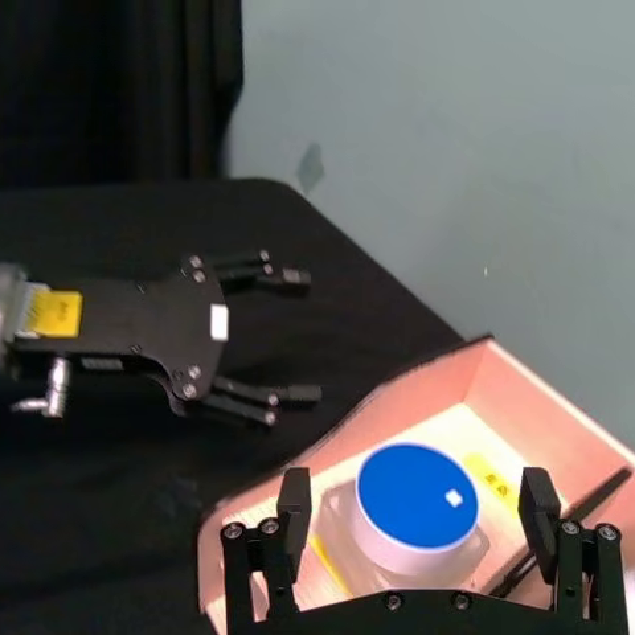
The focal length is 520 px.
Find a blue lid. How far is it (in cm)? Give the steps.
Pixel: (416, 494)
Edge pixels: (374, 452), (461, 539)
Size in pixels = sqrt((461 - 374)^2 + (539 - 452)^2) = 123 px
True size: about 5.1 cm
Depth = focal length * true size / size in pixels = 520 * 5.1 / 123 = 21.6 cm
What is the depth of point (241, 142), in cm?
89.8
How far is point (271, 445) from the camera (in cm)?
39.5
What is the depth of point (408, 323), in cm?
57.0
